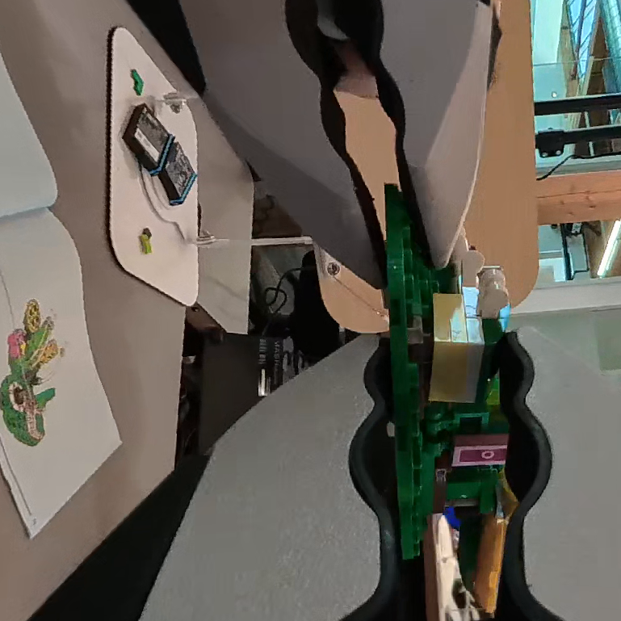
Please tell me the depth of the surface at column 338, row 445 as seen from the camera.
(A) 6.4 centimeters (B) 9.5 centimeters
(B) 9.5 centimeters
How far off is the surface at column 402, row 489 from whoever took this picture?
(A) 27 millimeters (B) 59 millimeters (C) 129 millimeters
(C) 129 millimeters
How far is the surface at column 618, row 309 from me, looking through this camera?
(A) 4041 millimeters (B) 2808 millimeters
(A) 4041 millimeters
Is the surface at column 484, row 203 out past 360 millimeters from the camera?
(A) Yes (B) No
(A) Yes
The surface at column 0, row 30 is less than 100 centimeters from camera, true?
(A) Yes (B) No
(A) Yes
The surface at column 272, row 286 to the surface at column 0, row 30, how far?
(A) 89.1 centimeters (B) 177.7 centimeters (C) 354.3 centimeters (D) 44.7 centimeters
(B) 177.7 centimeters
